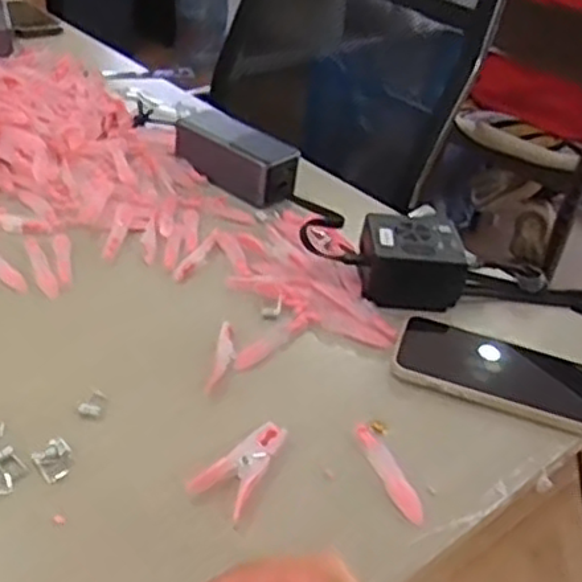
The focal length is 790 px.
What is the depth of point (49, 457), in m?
0.476
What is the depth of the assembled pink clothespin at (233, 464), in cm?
48.6
